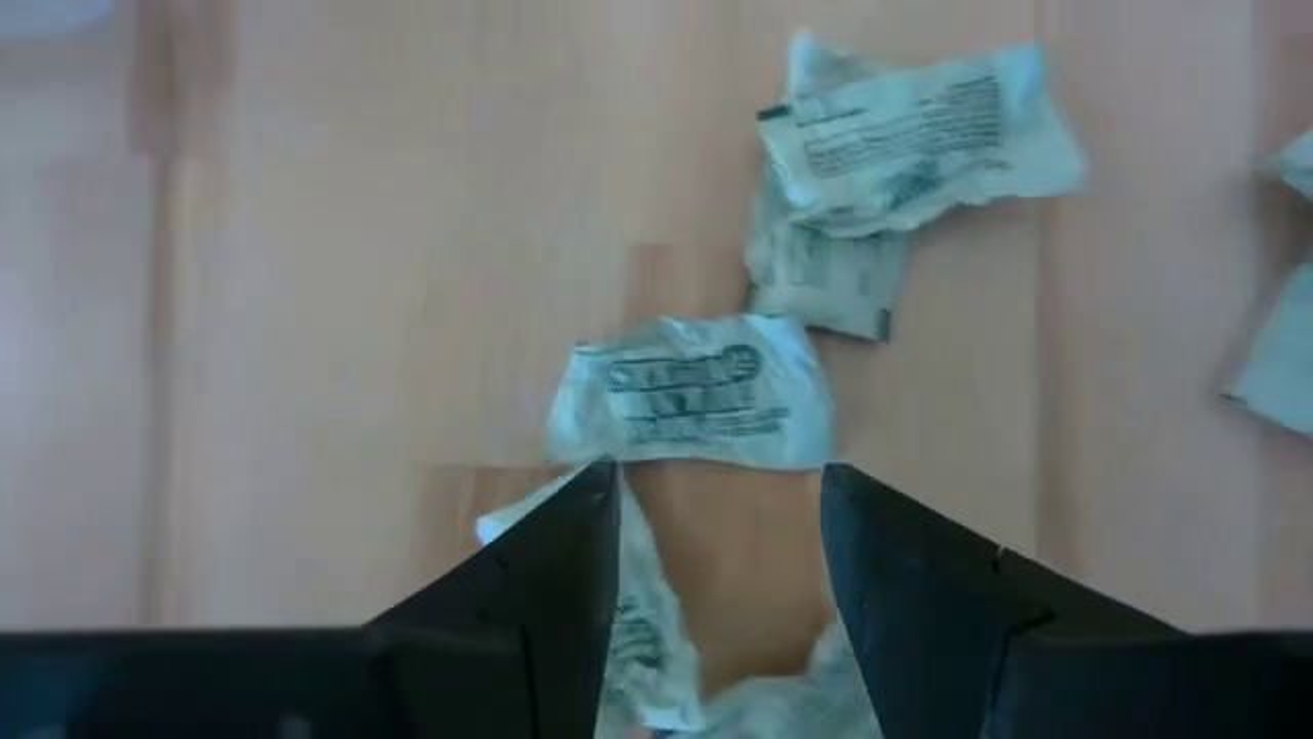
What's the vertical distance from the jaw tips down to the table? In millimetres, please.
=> Approximately 26 mm
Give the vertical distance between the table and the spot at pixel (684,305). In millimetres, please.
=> Approximately 0 mm
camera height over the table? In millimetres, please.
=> Approximately 137 mm
